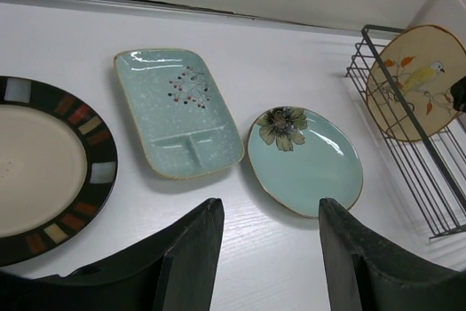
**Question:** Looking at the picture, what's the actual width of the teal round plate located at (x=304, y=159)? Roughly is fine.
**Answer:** 195 millimeters

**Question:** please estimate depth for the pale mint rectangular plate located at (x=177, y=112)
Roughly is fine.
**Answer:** 487 millimeters

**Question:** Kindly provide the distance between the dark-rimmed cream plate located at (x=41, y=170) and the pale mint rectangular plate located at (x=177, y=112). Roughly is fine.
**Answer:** 180 millimeters

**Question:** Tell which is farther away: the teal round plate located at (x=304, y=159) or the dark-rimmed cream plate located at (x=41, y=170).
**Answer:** the teal round plate

